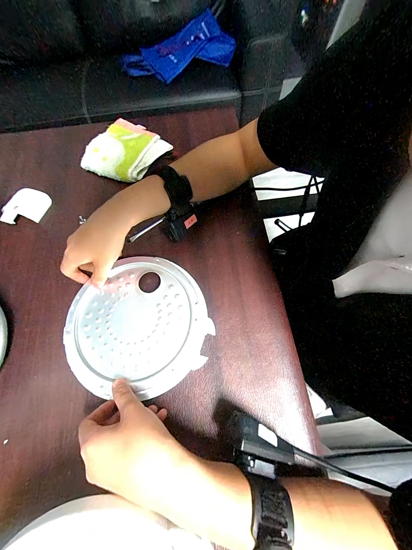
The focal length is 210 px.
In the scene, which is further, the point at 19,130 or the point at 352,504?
the point at 19,130

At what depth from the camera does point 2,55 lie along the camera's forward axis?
1.121ft

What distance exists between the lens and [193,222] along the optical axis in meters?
0.334

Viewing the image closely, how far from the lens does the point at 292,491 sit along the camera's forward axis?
197 mm

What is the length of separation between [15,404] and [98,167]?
40.7cm

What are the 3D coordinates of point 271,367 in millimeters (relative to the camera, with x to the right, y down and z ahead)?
(86, 123, 281)

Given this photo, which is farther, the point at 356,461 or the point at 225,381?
the point at 356,461

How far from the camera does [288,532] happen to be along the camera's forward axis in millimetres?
165

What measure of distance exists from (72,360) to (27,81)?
1.656ft

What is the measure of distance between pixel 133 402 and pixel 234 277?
0.209 metres

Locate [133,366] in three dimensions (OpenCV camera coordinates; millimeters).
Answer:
(-94, 119, 276)

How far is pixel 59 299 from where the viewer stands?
0.331 metres

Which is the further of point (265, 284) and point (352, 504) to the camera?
point (265, 284)

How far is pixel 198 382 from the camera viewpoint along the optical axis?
279mm

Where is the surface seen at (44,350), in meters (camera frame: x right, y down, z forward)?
(-0.234, 0.109, 0.308)

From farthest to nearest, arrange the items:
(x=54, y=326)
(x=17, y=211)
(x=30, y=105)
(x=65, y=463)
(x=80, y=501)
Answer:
(x=30, y=105) > (x=17, y=211) > (x=54, y=326) > (x=65, y=463) > (x=80, y=501)

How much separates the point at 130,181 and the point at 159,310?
26.1cm

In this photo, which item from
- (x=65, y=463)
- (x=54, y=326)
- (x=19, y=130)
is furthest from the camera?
(x=19, y=130)

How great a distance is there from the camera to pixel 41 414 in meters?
0.280

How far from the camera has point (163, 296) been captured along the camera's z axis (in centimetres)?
31.3

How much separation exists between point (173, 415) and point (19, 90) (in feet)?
2.113

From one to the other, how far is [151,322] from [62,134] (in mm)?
574

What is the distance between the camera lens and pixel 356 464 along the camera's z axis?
12.98 inches
